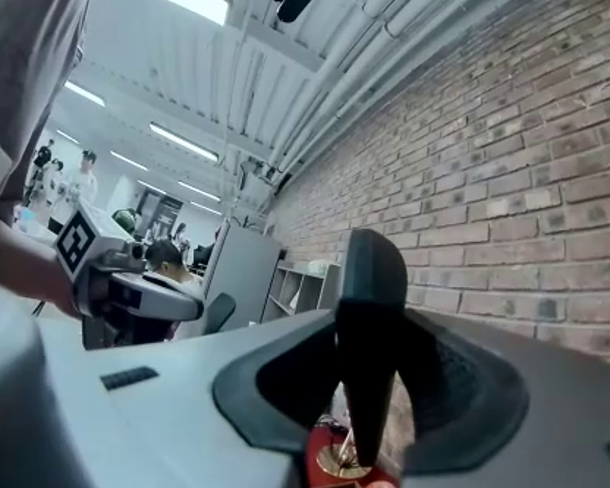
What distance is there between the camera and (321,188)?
6.056 feet

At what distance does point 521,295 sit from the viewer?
12.56 inches

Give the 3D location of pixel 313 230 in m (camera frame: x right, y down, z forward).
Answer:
(0.058, -0.098, 1.693)

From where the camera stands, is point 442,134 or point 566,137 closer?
point 566,137

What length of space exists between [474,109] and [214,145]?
3.939m

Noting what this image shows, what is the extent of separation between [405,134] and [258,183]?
3.285 metres

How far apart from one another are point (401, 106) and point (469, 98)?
1.756ft

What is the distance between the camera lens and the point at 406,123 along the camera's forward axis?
35.31 inches

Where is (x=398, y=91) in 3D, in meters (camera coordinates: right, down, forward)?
(0.544, -0.960, 1.093)

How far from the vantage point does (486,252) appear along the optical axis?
16.44 inches

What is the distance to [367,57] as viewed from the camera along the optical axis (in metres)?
1.005

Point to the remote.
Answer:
(370, 317)

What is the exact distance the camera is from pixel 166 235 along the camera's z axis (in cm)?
502.0

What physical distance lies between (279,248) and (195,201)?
11.307 feet

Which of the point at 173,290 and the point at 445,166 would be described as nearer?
the point at 173,290

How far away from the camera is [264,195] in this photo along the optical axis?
4.013 m

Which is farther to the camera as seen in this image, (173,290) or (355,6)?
(355,6)

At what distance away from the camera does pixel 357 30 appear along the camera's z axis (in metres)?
0.856
